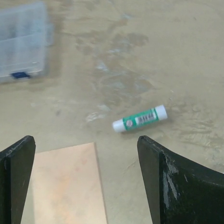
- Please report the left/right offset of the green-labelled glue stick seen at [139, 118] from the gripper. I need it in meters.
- right by 0.076 m
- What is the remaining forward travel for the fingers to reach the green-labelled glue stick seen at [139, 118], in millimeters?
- ~123 mm
